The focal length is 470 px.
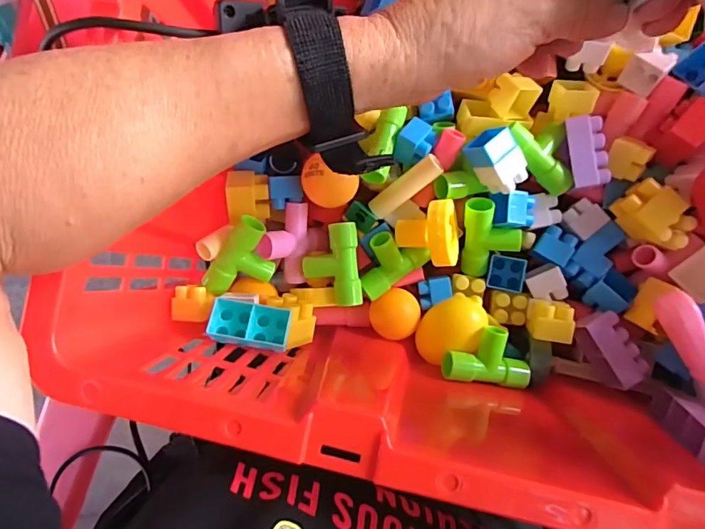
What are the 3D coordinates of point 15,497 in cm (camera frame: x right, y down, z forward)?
(-11.1, 7.7, 15.3)

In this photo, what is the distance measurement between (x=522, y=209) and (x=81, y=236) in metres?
0.261

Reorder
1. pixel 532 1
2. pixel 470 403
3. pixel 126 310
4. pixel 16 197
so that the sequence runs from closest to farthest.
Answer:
pixel 16 197
pixel 532 1
pixel 126 310
pixel 470 403

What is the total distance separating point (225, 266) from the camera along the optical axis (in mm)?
321

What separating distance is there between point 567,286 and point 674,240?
6.9 cm

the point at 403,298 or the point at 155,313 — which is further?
the point at 403,298

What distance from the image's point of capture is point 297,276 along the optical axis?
341mm

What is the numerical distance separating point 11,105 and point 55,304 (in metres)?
0.100

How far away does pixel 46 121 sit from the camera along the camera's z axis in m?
0.166

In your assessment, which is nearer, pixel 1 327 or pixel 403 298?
pixel 1 327

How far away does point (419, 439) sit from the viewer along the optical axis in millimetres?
334

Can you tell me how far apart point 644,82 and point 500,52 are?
0.193 metres

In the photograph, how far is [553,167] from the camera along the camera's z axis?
0.321 meters

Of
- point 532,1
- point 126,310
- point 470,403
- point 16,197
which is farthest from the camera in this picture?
point 470,403

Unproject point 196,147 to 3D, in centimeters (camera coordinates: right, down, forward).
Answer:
(-6.4, -4.8, 19.2)

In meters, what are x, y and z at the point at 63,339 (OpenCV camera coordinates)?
(-0.143, 0.037, 0.231)

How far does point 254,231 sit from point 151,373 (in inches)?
4.48

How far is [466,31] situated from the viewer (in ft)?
0.639

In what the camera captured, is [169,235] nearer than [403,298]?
Yes

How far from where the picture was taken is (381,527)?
9.85 inches

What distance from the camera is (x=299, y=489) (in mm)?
244

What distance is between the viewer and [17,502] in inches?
6.06

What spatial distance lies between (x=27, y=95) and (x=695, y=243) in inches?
14.47
